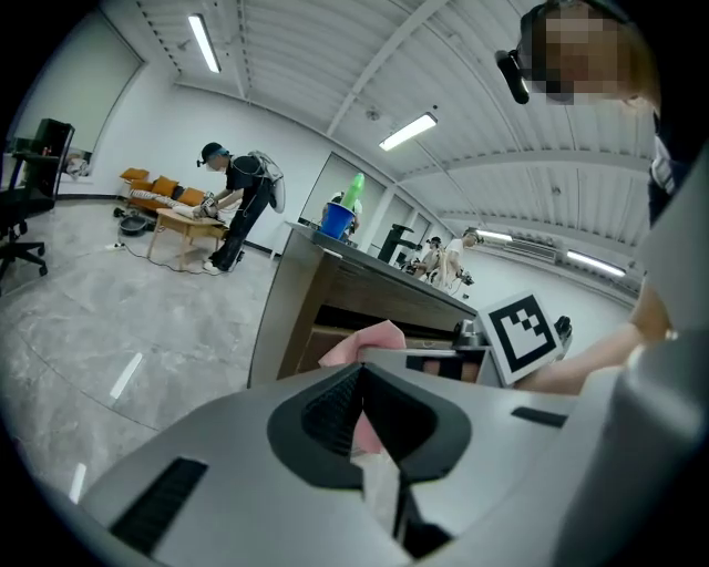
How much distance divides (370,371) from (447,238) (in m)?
5.884

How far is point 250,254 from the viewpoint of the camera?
8.637ft

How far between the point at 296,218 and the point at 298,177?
0.856m

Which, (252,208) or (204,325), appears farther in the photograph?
(252,208)

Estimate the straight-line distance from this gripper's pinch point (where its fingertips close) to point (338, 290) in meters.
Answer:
0.080

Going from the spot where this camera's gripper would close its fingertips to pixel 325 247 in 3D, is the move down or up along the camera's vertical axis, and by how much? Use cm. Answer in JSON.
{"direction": "up", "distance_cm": 8.7}

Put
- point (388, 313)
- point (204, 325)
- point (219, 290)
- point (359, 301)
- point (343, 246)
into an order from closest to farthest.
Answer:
point (343, 246) → point (359, 301) → point (388, 313) → point (204, 325) → point (219, 290)

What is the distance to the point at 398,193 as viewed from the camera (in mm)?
3960

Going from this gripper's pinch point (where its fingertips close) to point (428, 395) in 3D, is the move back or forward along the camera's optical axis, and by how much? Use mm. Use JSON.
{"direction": "back", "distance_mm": 49}

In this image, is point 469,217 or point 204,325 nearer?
point 204,325

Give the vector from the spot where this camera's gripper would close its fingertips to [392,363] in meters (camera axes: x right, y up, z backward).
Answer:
(0.027, -0.024, -0.040)

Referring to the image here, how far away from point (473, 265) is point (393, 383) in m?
5.608

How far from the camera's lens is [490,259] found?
13.146ft

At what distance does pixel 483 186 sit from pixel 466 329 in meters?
3.650

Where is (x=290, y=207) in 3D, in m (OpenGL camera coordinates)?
(-1.353, 1.556, -3.159)

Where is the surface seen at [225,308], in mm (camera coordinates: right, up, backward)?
(-982, -191, -1065)

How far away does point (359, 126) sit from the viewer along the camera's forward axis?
2400 mm

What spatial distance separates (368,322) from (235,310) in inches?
51.27

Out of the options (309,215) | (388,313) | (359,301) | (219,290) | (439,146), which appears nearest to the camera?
(359,301)

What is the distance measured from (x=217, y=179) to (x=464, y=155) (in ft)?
14.330

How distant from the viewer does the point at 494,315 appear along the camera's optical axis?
0.115 m

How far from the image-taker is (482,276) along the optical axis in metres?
4.127

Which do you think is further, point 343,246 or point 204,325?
point 204,325

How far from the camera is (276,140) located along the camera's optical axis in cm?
251.7

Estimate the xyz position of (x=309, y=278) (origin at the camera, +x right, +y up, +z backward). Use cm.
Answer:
(-4.7, 0.4, -16.4)

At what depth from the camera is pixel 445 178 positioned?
2836 millimetres

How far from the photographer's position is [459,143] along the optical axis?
182.3cm
